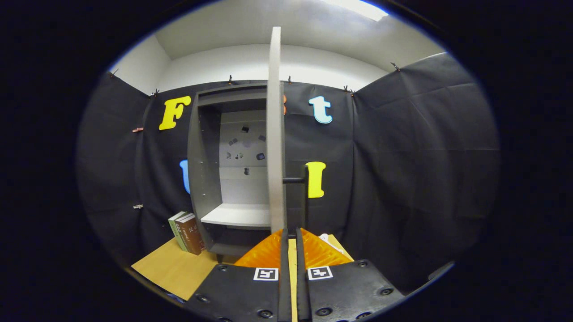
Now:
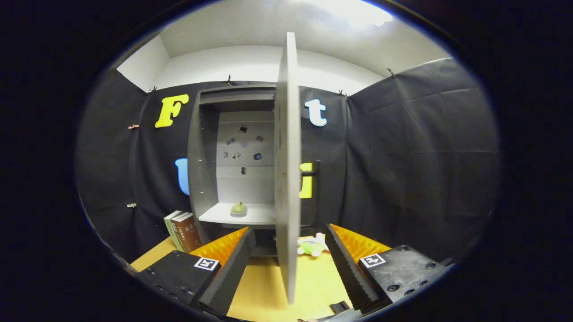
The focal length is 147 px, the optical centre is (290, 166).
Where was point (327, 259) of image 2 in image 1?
hidden
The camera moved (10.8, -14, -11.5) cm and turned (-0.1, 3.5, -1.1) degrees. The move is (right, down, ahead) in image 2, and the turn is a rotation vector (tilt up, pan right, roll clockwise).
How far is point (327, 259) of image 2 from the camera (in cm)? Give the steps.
Match in image 1: hidden, so can't triangulate
Estimated depth ≈ 58.6 cm
